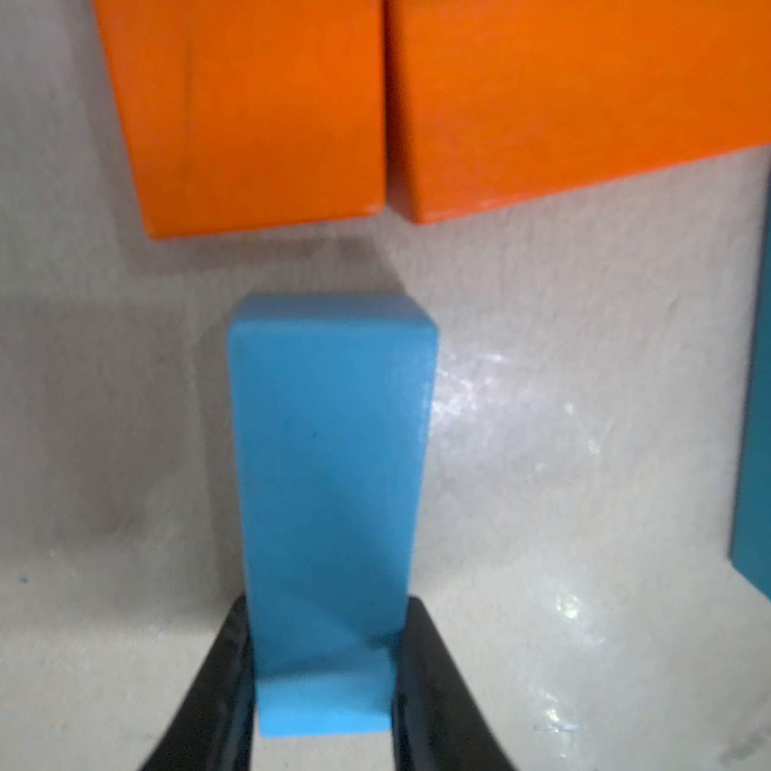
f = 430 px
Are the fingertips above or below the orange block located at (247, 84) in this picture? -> Below.
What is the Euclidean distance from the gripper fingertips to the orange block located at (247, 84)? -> About 9.4 centimetres.
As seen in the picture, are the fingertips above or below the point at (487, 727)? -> Above.
